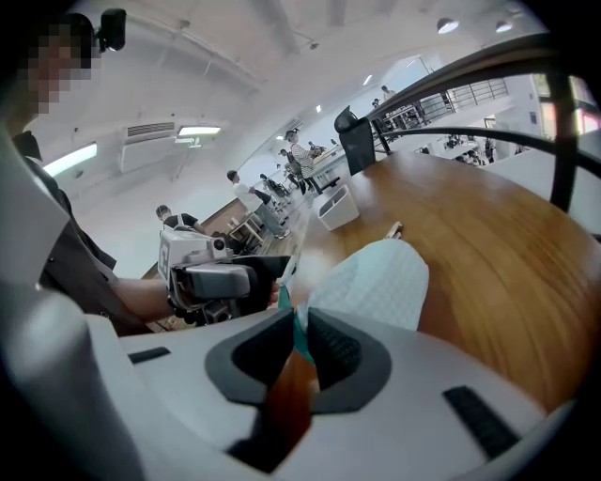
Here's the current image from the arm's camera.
Prompt: What is the distance between the camera and the point at (269,128)?
Response: 335 centimetres.

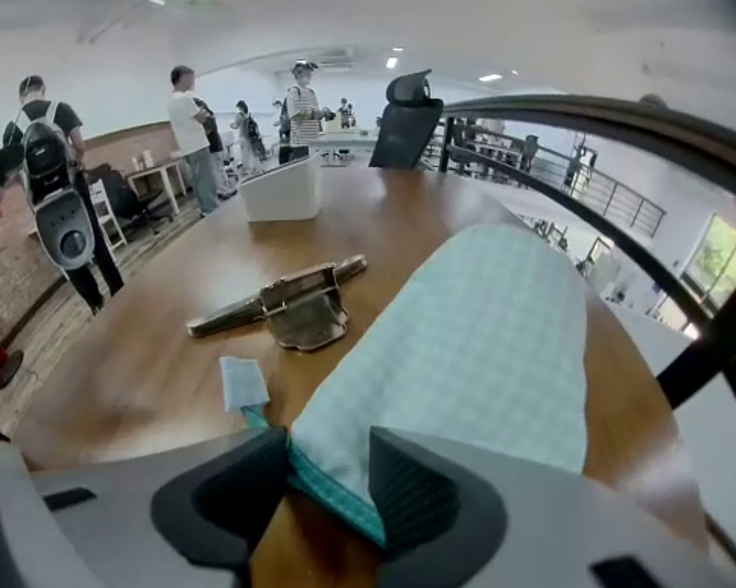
Prompt: What is the distance between the camera and the point at (326,473)?
Response: 9 centimetres.

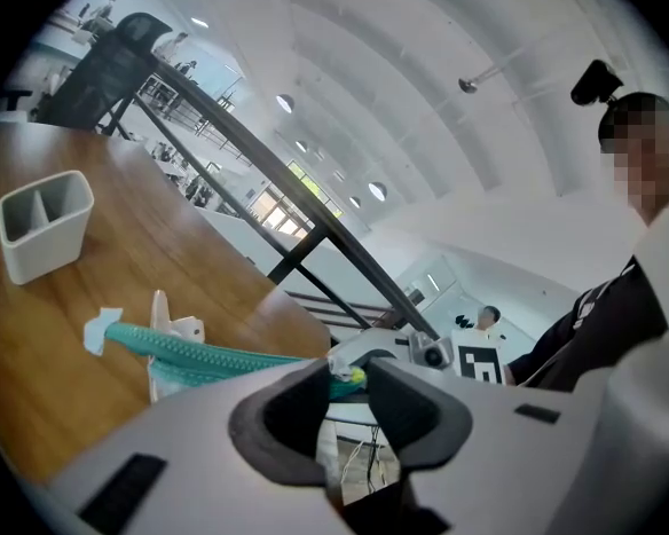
Prompt: What is the distance between the camera and the point at (417,193)?
Response: 444 centimetres.

